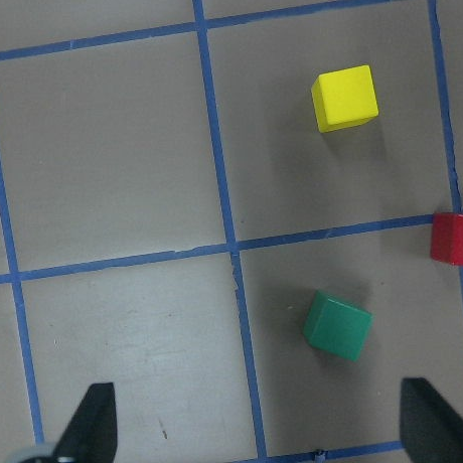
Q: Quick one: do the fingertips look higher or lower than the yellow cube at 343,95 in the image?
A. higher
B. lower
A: B.
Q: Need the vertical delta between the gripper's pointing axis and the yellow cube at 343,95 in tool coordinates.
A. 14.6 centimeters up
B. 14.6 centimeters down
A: A.
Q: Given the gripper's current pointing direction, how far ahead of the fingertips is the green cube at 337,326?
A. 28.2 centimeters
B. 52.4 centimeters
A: A.
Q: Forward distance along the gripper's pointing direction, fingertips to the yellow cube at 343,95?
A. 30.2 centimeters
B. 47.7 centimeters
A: A.
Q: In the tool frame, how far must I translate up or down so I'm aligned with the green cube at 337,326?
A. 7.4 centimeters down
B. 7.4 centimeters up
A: A.
